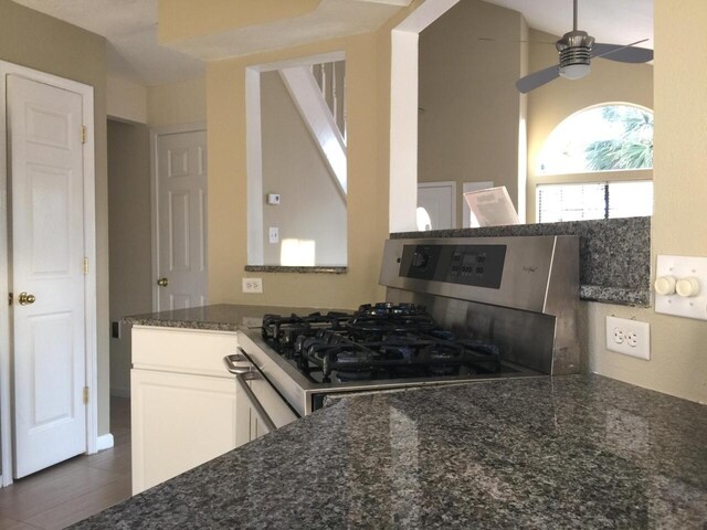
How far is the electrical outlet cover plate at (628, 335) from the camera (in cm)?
112.2
